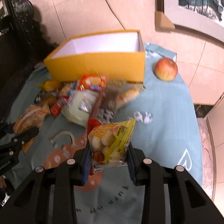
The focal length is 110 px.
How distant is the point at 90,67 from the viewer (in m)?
0.300

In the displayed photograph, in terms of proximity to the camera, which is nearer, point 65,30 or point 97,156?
point 97,156

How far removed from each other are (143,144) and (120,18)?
20.91 inches

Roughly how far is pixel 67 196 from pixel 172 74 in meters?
0.365

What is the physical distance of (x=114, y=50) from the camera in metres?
0.454

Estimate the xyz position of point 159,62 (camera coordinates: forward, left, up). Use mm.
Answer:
(298, -150, 155)

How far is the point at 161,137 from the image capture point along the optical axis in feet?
0.780

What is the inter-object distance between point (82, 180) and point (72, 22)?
0.627m

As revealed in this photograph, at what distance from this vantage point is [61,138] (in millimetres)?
269

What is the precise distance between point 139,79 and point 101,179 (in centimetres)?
28.6

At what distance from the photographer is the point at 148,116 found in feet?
0.905

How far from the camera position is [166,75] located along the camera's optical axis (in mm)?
298

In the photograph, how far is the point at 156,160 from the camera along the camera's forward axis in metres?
0.210

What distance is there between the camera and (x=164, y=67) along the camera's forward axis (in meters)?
0.288

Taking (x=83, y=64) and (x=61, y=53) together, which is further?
(x=61, y=53)

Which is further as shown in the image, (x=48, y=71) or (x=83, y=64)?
(x=48, y=71)

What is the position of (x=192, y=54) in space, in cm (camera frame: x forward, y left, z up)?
(45.4, -47.8, 34.1)

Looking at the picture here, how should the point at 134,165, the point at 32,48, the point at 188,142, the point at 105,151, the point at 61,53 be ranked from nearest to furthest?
1. the point at 134,165
2. the point at 105,151
3. the point at 188,142
4. the point at 61,53
5. the point at 32,48

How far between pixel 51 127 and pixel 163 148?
0.308 m

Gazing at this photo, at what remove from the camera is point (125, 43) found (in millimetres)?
416

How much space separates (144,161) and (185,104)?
0.284 meters

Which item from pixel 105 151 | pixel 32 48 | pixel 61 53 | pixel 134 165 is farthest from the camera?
pixel 32 48

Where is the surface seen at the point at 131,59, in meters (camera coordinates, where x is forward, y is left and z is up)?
(0.258, -0.049, 0.134)
